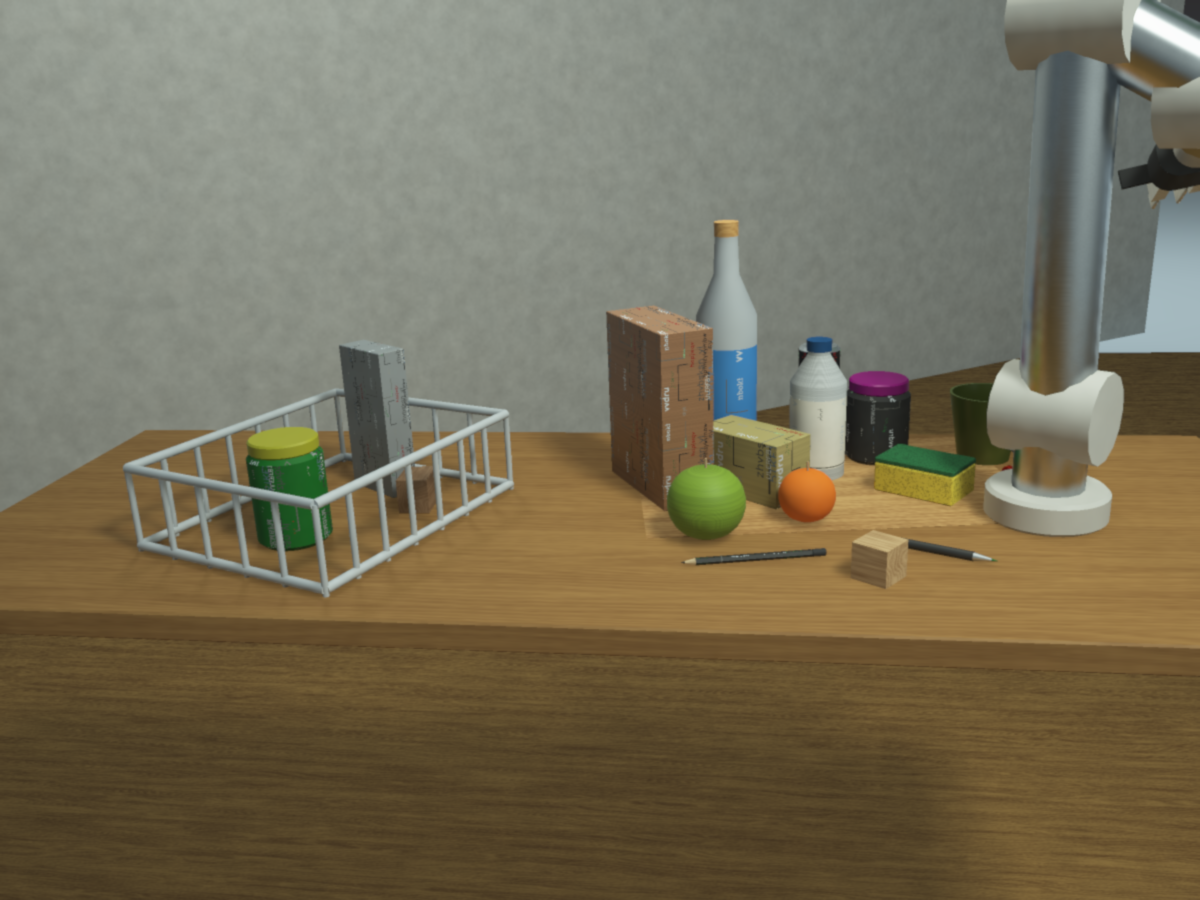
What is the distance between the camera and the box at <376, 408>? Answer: 1.30 m
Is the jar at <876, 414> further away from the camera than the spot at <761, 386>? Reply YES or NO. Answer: NO
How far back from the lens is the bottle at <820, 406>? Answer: 1.29 m
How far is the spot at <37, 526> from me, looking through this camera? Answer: 1.28 m
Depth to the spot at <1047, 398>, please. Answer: 1.11 m
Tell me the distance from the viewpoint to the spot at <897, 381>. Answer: 1.34 m
